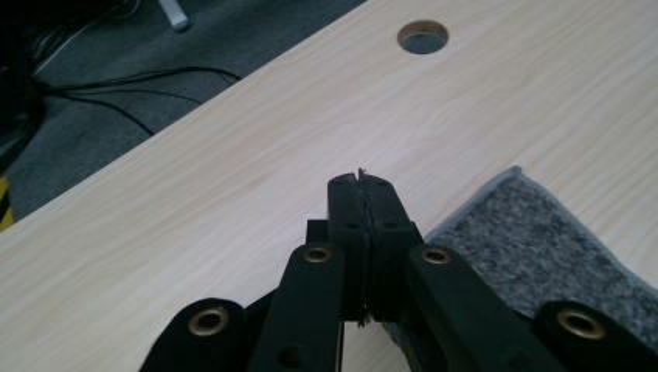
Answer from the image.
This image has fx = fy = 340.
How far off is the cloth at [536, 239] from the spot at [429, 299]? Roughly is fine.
199 mm
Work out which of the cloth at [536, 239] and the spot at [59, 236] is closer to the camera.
the cloth at [536, 239]
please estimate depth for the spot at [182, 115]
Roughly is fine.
1233 mm
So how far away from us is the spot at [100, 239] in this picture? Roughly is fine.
287 mm
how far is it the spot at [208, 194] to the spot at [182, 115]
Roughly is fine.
1072 mm
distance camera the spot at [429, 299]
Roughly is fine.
64 mm
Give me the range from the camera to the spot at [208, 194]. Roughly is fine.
291 mm
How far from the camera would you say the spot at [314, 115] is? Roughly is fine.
312 mm
